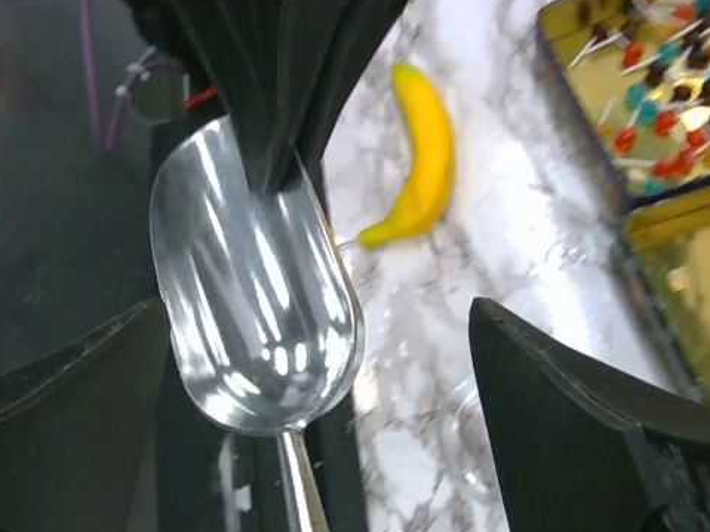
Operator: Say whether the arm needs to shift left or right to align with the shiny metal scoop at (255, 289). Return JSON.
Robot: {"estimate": "left"}
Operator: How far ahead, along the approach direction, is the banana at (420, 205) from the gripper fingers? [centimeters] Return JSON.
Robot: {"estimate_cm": 21.2}
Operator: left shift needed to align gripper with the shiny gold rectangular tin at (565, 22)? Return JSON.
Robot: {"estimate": false}
